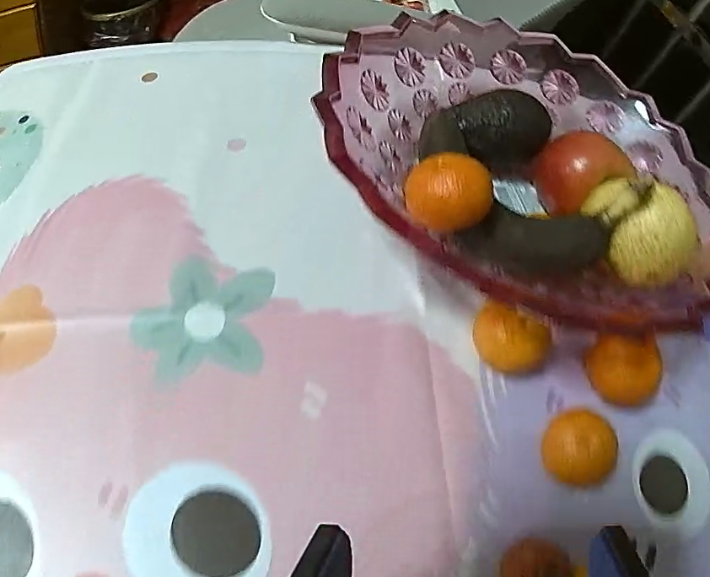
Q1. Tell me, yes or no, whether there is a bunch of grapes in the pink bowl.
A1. No, there are no grapes

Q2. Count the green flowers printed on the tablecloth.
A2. One green flower

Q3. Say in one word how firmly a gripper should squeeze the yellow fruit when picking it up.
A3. Gently

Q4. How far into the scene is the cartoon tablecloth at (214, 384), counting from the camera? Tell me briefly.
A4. The camera is 24.0 cm from the cartoon tablecloth at (214, 384).

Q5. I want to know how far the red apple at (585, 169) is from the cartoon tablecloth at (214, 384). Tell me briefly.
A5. I get 24.2 cm.

